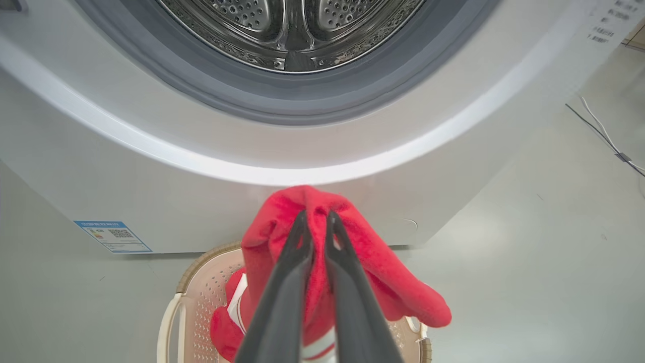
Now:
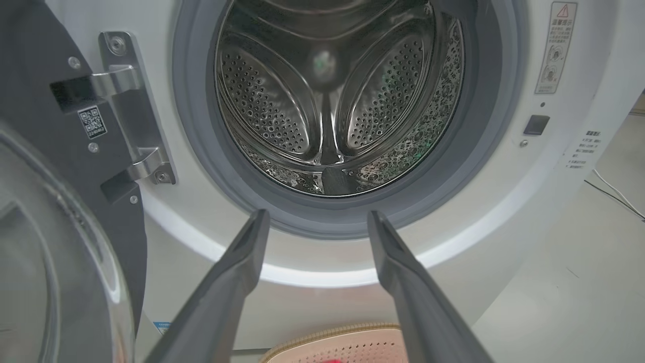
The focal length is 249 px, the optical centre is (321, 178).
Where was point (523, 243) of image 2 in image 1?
[506, 142]
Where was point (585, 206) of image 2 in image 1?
[561, 131]
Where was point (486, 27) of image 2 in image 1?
out of view
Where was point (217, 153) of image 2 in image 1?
out of view
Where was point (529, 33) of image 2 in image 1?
out of view
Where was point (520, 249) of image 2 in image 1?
[501, 149]
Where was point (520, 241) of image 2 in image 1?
[504, 139]
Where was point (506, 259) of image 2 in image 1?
[483, 160]
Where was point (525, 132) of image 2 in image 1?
out of view
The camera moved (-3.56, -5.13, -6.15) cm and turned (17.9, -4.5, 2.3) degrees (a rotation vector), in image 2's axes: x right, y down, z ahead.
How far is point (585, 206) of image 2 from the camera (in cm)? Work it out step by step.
In image 1: (561, 131)
Lens distortion: too large to triangulate
Depth ≈ 95.2 cm
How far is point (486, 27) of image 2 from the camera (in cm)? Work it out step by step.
In image 1: out of view, so can't triangulate
Depth ≈ 20.5 cm
